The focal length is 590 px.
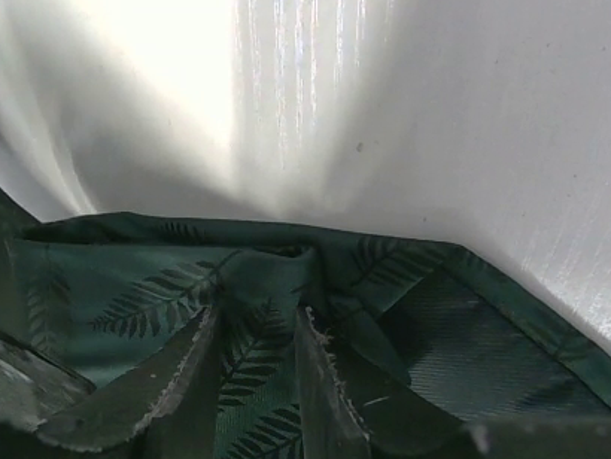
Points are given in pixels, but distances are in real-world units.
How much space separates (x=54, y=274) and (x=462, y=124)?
132 millimetres

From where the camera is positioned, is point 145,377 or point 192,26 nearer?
point 145,377

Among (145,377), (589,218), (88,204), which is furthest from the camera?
(88,204)

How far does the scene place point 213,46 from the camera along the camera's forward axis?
15.3 cm

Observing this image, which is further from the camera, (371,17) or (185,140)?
(185,140)

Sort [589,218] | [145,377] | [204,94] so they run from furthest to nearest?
[204,94] → [589,218] → [145,377]

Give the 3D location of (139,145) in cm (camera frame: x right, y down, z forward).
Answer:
(-5.7, -2.8, 18.8)

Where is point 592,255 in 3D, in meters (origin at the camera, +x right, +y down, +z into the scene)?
(0.064, 0.006, 0.131)

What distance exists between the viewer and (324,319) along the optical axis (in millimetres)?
155

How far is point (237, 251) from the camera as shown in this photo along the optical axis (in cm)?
16.5

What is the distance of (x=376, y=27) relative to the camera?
129 mm

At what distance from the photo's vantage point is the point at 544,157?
0.126 metres

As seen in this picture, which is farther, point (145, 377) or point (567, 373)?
point (567, 373)

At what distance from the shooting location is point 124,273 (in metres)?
0.171

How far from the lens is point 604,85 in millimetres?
114

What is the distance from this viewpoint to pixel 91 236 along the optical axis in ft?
0.630

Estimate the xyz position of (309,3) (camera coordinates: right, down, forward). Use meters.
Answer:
(0.000, -0.052, 0.134)

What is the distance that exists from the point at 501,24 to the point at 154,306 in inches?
4.72

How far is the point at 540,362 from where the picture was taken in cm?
14.9

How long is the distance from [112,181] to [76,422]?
14.4cm

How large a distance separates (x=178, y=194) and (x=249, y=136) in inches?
1.64
